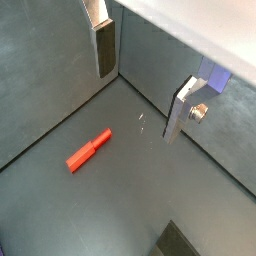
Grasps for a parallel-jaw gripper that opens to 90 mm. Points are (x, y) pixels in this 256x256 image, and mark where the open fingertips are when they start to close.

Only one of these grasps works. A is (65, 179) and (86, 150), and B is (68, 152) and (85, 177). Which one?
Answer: B

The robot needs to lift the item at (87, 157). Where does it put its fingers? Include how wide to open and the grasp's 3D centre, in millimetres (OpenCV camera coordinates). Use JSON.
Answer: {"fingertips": [[85, 143], [98, 160]], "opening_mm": 44, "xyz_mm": [-69, 35, 324]}

